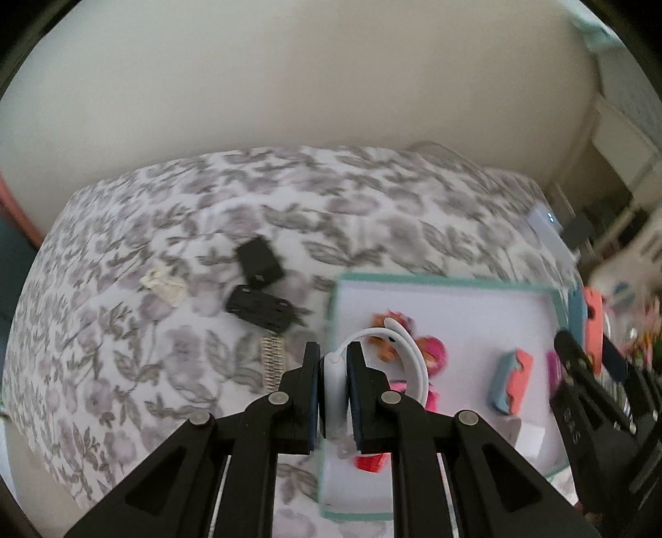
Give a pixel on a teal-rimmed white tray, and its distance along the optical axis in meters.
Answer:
(446, 282), 0.252 meters

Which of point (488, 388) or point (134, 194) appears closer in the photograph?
point (488, 388)

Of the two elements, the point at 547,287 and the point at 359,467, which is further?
the point at 547,287

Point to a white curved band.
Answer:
(407,347)

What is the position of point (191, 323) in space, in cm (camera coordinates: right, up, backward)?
(-16.2, -4.6, -26.3)

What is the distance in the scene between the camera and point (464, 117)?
0.35 metres

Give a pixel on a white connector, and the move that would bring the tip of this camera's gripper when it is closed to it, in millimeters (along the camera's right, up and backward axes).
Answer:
(163,283), offset (-196, 36, -122)

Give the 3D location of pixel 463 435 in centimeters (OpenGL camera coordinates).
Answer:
(3.8, -4.3, -5.5)

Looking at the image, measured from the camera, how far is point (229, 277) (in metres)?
0.29

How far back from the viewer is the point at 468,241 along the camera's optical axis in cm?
30.7

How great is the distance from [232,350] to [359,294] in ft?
0.49

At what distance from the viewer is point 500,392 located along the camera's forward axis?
0.20 metres

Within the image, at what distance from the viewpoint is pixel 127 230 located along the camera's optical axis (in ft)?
1.13

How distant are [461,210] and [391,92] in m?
0.24

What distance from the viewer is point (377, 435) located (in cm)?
6.4

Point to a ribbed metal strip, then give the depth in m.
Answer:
(271, 364), 0.227 m

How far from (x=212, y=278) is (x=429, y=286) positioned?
25.4cm

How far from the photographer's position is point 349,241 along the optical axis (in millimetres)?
308

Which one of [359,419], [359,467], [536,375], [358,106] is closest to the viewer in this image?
[359,419]

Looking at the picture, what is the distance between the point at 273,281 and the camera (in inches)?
11.07

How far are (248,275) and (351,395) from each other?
0.650ft
